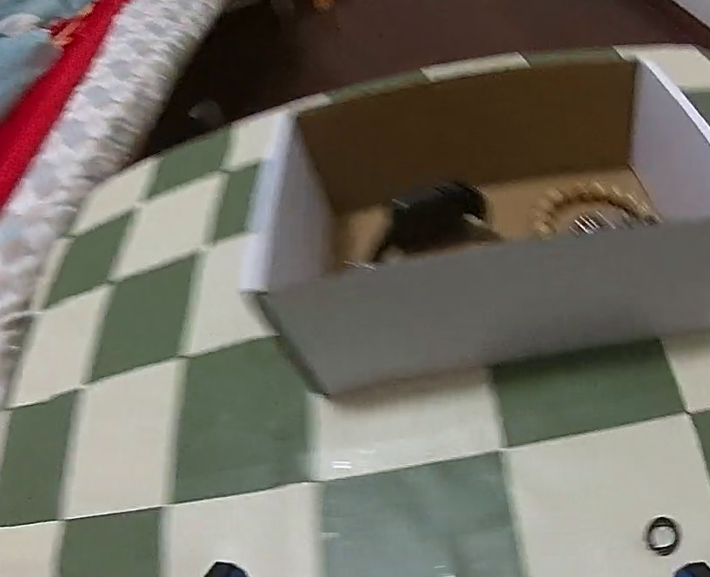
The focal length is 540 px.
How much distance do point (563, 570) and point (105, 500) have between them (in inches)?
8.53

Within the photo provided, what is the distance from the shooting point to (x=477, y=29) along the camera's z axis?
1.462 meters

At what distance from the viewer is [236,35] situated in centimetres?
202.0

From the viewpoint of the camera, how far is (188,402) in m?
0.254

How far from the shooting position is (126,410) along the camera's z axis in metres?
0.266

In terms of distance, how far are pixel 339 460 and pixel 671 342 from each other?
5.91 inches

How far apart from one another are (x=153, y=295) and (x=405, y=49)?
1369 millimetres

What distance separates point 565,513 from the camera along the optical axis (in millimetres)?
167

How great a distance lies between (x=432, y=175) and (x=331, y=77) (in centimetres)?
129.7

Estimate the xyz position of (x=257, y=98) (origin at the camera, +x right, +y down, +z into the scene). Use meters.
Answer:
(-0.301, -0.569, 1.502)

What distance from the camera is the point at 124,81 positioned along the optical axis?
26.48 inches

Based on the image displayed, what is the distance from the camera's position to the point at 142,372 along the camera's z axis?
0.915 feet

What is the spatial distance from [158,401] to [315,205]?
12.7 cm

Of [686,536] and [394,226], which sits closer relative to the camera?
[686,536]

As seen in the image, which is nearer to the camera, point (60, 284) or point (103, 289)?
point (103, 289)

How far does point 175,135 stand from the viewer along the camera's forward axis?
59.66 inches

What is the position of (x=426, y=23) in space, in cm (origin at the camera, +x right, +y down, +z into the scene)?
(18.5, -87.7, 158.1)

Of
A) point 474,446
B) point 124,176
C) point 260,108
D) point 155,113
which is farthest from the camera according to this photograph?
point 260,108

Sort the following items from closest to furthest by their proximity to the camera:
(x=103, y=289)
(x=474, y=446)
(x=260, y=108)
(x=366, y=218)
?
(x=474, y=446) → (x=366, y=218) → (x=103, y=289) → (x=260, y=108)

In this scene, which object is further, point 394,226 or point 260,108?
point 260,108

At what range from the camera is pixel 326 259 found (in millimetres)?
269

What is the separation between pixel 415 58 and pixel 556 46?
0.384 metres

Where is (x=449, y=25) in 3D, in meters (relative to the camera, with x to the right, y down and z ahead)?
(0.250, -0.842, 1.523)
